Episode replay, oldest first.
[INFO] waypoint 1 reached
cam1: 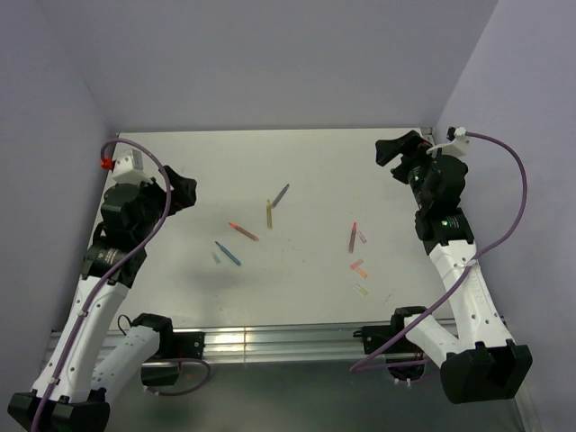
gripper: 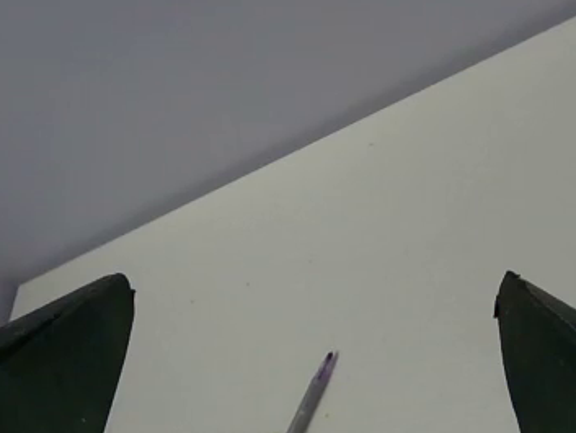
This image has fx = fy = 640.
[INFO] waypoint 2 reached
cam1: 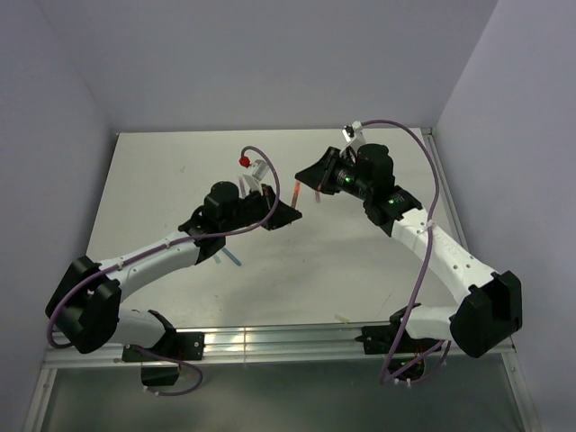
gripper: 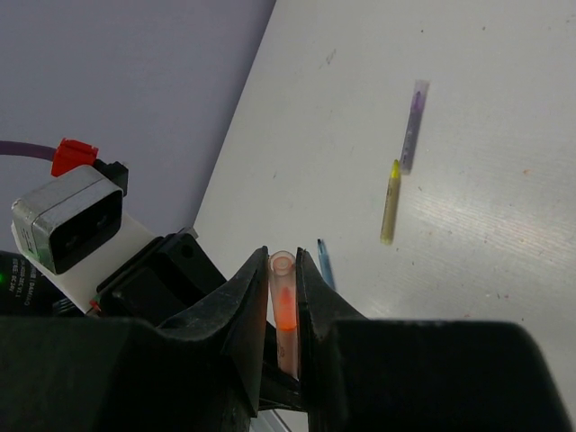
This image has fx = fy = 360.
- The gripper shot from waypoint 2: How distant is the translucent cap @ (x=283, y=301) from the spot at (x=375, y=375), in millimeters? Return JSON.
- {"value_mm": 122}
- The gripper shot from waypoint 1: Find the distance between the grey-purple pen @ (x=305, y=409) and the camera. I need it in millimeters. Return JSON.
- {"value_mm": 548}
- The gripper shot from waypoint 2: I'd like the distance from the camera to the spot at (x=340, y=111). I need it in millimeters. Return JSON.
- {"value_mm": 537}
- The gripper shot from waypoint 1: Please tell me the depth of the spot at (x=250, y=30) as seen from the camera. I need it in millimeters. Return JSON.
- {"value_mm": 591}
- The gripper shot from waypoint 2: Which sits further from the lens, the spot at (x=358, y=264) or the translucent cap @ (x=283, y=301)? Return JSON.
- {"value": "spot at (x=358, y=264)"}
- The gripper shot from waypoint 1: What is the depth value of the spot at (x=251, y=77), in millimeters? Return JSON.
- {"value_mm": 643}
